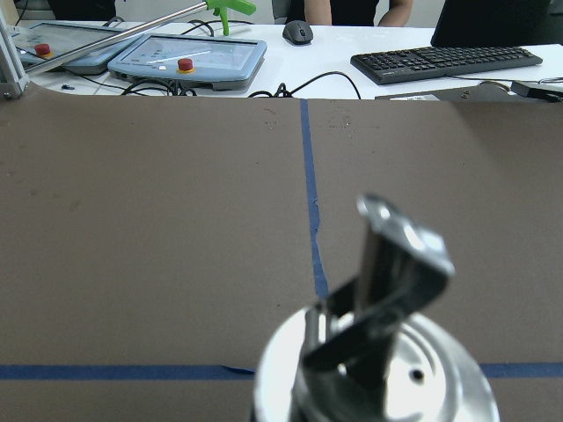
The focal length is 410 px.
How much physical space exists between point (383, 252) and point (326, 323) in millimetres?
51

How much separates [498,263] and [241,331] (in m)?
0.22

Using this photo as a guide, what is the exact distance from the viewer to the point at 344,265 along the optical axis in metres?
0.34

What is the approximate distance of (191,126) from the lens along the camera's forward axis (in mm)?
503

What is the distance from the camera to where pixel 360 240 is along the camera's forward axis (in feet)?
1.18

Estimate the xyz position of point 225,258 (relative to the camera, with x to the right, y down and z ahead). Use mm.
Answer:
(-47, 41, 337)

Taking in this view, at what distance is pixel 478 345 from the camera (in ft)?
0.92

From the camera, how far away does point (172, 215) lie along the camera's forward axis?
37.6cm

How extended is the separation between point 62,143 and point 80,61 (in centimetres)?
46.9

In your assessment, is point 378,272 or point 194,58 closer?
point 378,272

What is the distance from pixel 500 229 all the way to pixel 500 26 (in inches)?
16.69

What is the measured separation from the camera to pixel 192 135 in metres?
0.49

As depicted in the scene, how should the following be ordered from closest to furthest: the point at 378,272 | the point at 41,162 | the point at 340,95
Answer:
the point at 378,272 < the point at 41,162 < the point at 340,95

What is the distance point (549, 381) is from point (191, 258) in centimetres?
26.9

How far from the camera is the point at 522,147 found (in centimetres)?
48.6

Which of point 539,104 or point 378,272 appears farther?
point 539,104

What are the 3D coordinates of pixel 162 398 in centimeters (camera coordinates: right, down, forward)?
(-7.3, 11.5, 24.8)

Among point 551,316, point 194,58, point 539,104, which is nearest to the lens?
point 551,316

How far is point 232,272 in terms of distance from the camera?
327mm

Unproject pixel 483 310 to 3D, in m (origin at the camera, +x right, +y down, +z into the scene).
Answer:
(0.150, 0.076, 0.304)

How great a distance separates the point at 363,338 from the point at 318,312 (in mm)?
38

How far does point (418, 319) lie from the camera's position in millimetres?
195

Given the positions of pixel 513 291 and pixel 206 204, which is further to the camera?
pixel 206 204
